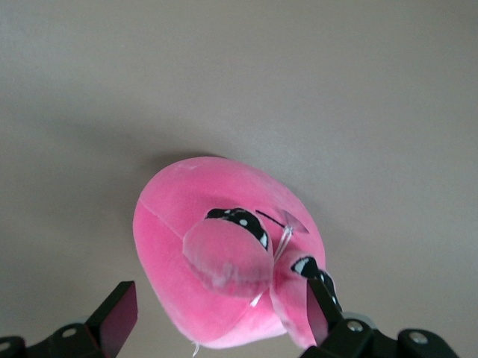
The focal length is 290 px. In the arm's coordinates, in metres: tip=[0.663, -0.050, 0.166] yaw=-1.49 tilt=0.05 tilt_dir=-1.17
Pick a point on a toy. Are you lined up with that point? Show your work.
Toy: at (229, 246)
Where the gripper would land: (221, 285)
Offset right in the picture ≈ 0.005 m
Offset up in the picture ≈ 0.021 m
Picture right, in the arm's axes = (cos(yaw), sin(yaw)) = (cos(-1.49), sin(-1.49)) = (0.081, -0.997)
Picture up, in the arm's axes = (-sin(yaw), cos(yaw)) = (0.997, 0.081)
Move = offset right × picture right + offset up × picture up = 0.005 × (0.081, -0.997) + 0.021 × (0.997, 0.081) = (0.021, -0.003) m
Target = tip + move = (0.663, -0.050) + (0.021, -0.003) = (0.684, -0.053) m
Length of the move = √(0.021² + (-0.003)²) = 0.021 m
Lined up (within 0.02 m)? 0.021 ≥ 0.02, so no
